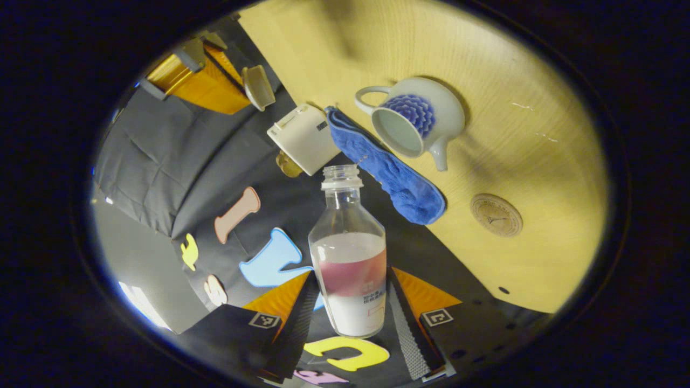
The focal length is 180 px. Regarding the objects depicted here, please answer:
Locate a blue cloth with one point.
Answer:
(388, 167)

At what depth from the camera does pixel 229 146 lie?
2.345 ft

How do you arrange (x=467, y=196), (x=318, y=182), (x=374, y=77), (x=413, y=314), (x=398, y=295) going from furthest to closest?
(x=318, y=182) → (x=467, y=196) → (x=374, y=77) → (x=398, y=295) → (x=413, y=314)

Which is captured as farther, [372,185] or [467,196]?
[372,185]

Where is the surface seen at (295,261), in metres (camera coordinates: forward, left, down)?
(0.547, 0.179, 0.259)

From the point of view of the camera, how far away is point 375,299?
0.115 m

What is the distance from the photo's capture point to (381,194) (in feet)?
1.864

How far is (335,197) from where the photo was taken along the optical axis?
4.71 inches

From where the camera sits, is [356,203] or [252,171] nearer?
[356,203]

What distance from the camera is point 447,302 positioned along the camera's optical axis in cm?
7.2

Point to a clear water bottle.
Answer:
(349, 253)

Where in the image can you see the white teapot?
[415,121]

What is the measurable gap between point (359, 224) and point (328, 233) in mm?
22

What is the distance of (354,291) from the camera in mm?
108

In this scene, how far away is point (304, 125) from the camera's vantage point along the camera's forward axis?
41.9cm

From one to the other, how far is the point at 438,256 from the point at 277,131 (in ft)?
2.134

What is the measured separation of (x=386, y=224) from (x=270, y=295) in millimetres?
481

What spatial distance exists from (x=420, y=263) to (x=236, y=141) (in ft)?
3.313

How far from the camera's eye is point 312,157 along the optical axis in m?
0.512

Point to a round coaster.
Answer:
(496, 215)

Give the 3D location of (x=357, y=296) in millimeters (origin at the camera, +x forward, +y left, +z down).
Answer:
(108, -8, 85)

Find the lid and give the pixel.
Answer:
(259, 86)

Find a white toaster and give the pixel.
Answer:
(302, 137)
